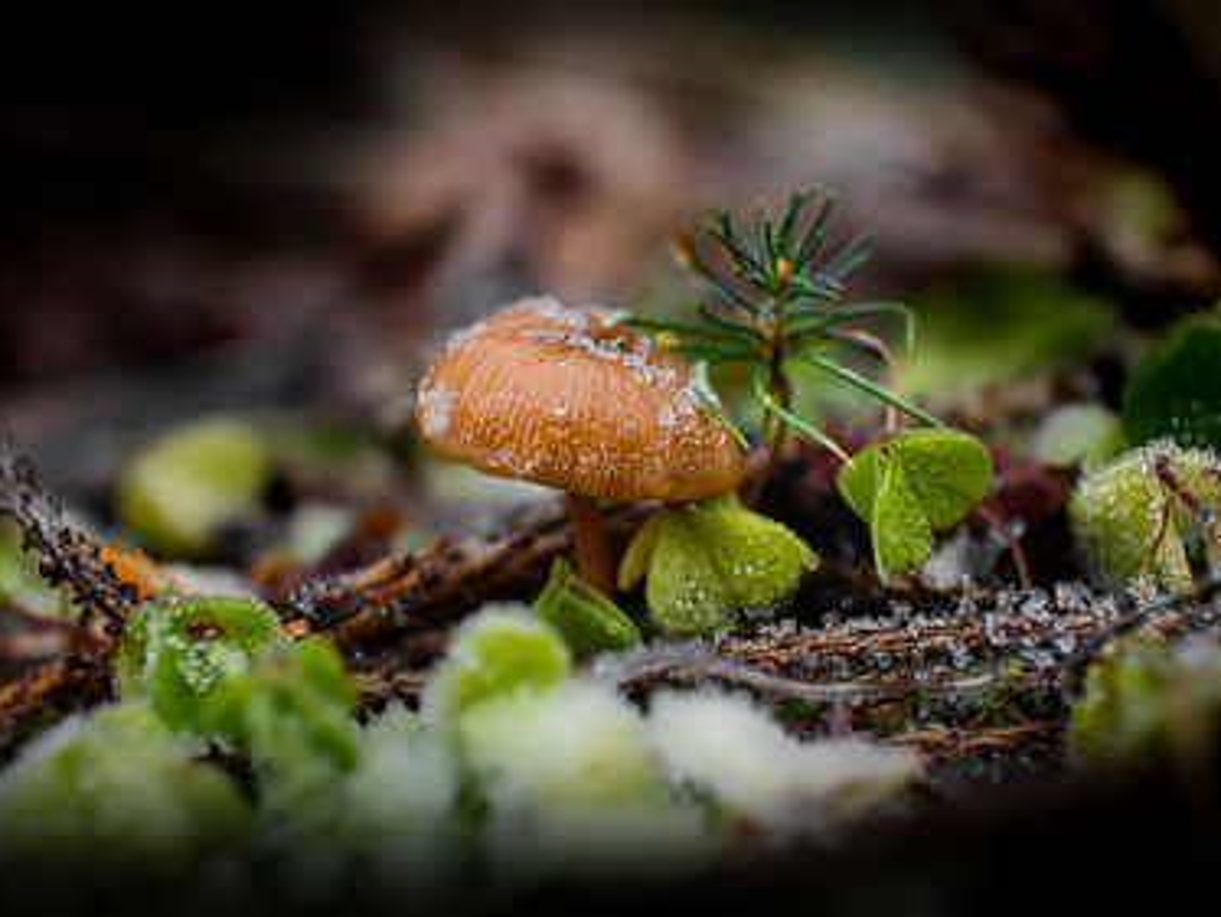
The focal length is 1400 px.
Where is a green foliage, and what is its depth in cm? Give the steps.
Position in the image: (778, 308)
Opposite edges: (680, 233), (938, 422)
Span in the image = √((938 - 680)² + (422 - 233)²) = 320 px
Physical span ≈ 3.0 cm
Depth = focal length × physical span / span in the image = 1400 × 3.0 / 320 = 13.1 cm
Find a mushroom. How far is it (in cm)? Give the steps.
Position in the image: (576, 416)
Opposite edges: (435, 363), (739, 478)
Span in the image = √((739 - 435)² + (478 - 363)²) = 325 px
Physical span ≈ 2.7 cm
Depth = focal length × physical span / span in the image = 1400 × 2.7 / 325 = 11.6 cm
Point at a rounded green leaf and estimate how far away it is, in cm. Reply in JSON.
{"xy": [112, 801], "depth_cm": 10.0}
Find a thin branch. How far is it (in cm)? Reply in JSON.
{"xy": [17, 491], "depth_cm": 13.1}
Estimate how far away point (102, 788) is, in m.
0.101
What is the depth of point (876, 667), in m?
0.119
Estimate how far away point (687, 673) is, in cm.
11.5
